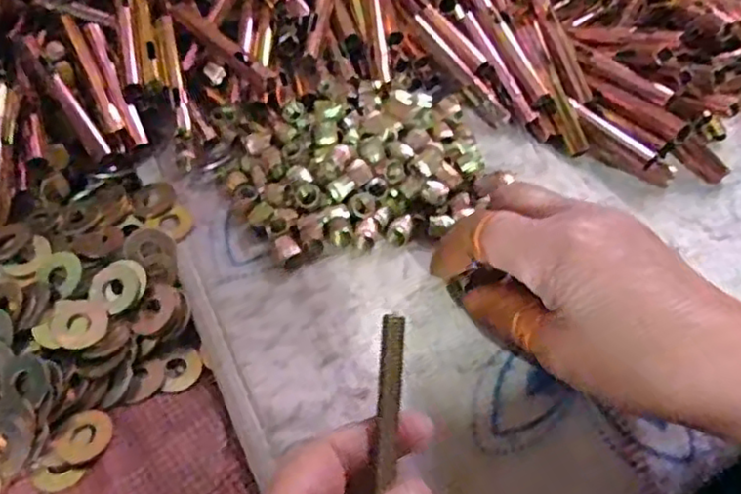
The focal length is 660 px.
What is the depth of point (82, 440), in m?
0.28
